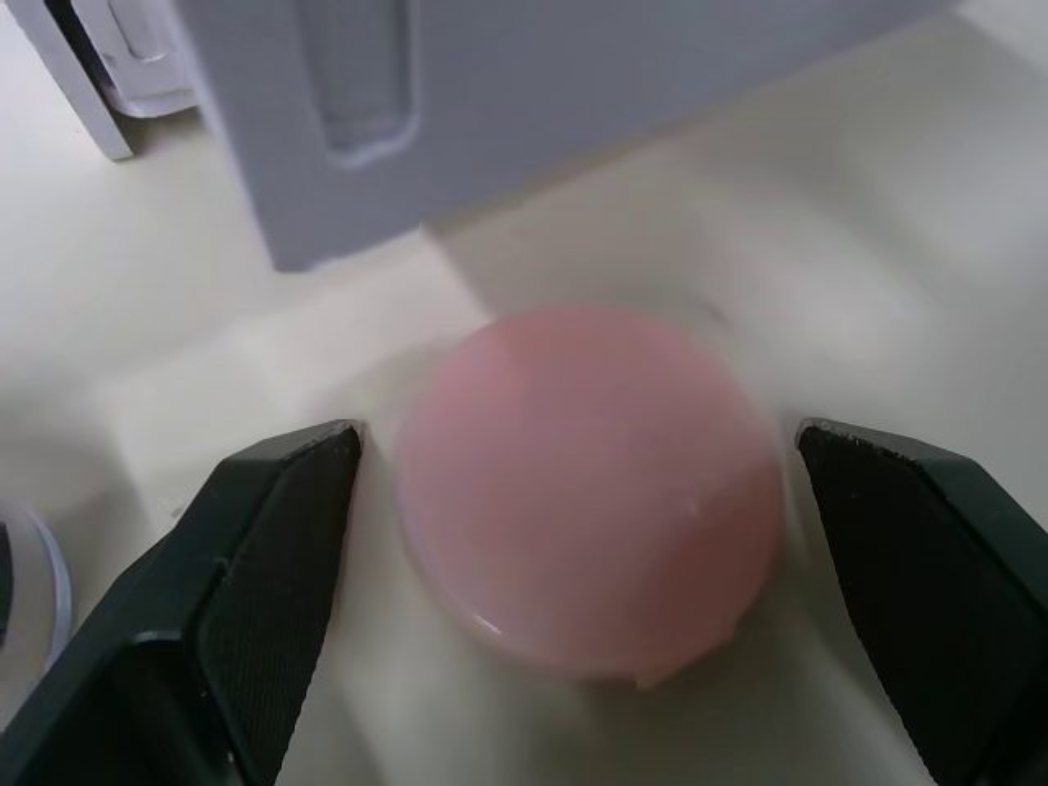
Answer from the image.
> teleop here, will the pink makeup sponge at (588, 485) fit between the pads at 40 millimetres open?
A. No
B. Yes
A.
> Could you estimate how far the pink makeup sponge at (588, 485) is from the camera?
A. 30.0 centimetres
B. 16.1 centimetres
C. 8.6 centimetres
C.
